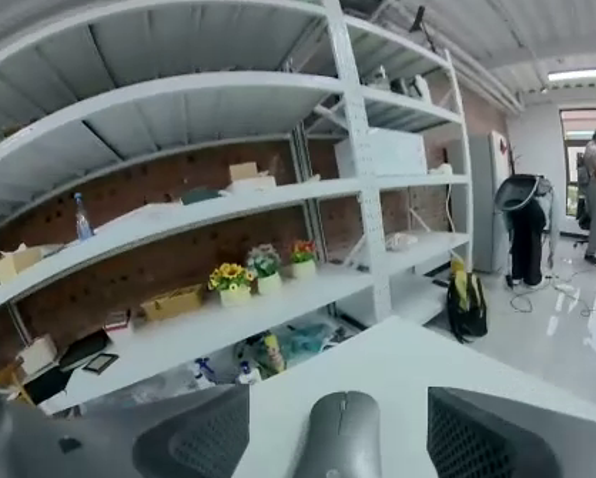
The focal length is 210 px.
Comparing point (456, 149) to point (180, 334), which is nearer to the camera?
point (180, 334)

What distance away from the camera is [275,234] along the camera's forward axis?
4.711ft

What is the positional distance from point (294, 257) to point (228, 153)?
0.766 meters

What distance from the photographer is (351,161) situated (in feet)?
3.766

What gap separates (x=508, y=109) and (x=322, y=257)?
477.6 centimetres

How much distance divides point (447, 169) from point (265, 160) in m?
1.168

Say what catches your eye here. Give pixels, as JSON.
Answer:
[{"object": "mouse", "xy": [338, 454]}]

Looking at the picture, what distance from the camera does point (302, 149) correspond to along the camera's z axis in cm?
139.5

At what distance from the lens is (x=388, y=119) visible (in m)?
1.255

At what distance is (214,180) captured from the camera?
128.2 cm

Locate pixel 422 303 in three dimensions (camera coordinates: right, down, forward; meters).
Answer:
(0.858, 0.426, 1.284)

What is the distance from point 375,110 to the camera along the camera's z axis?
1108mm

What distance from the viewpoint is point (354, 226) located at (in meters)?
1.698

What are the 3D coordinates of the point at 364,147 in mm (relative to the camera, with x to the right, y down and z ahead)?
(269, -396, 878)

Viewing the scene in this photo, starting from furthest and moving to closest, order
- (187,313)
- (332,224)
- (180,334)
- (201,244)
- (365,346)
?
1. (332,224)
2. (201,244)
3. (187,313)
4. (180,334)
5. (365,346)

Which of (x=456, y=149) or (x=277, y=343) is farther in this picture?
(x=456, y=149)

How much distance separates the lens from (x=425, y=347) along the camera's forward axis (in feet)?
0.691

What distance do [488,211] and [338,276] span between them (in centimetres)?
193.9
